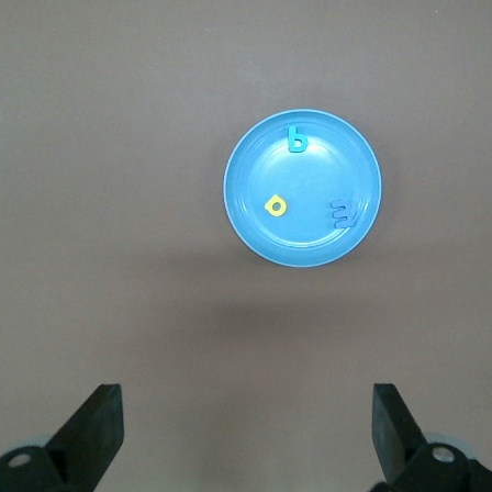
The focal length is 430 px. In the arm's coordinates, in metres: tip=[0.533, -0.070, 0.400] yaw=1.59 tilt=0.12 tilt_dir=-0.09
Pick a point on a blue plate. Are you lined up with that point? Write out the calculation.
Blue plate: at (302, 181)
Where the gripper would land: (271, 219)
Offset right in the picture ≈ 0.041 m
Offset up in the picture ≈ 0.048 m
Picture right, in the arm's axes = (cos(yaw), sin(yaw)) = (cos(1.59), sin(1.59)) = (-0.019, 1.000)
Picture up, in the arm's axes = (-sin(yaw), cos(yaw)) = (-1.000, -0.019)
Move = offset right · picture right + offset up · picture up = 0.041 · (-0.019, 1.000) + 0.048 · (-1.000, -0.019) = (-0.049, 0.040) m
New position = tip + move = (0.533, -0.070) + (-0.049, 0.040) = (0.484, -0.030) m
Length of the move = √((-0.049)² + 0.040²) = 0.063 m
Lined up (within 0.02 m)? 0.063 ≥ 0.02, so no
